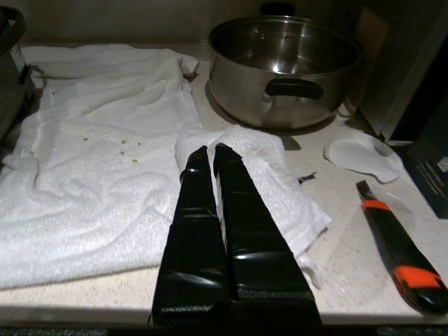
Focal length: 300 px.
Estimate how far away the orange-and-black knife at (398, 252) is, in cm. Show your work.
Actual span ≈ 4.0 cm
Endpoints: (383, 263), (413, 242)
Span in the image = √((413 − 383)² + (263 − 242)²) = 37 px
Depth = focal length × actual span / span in the image = 300 × 4.0 / 37 = 32.4 cm
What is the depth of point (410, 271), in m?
0.312
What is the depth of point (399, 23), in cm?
42.4
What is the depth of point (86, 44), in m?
0.713
